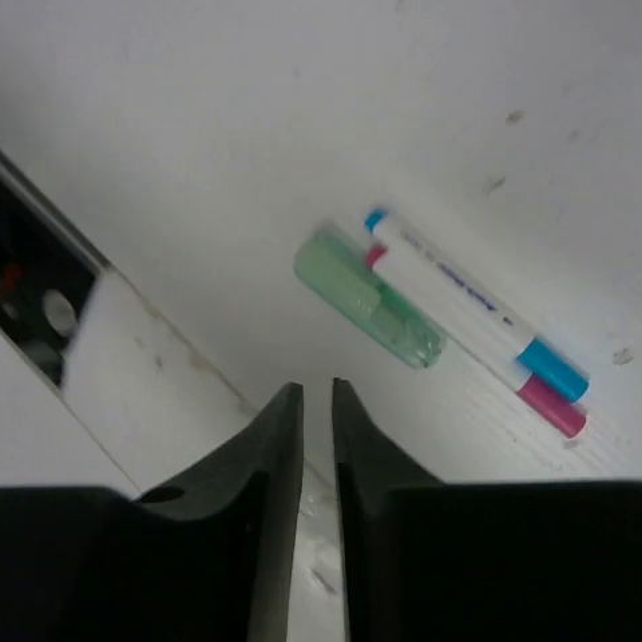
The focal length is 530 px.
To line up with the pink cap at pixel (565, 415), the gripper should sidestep right.
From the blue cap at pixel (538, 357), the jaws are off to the left as seen in the photo.
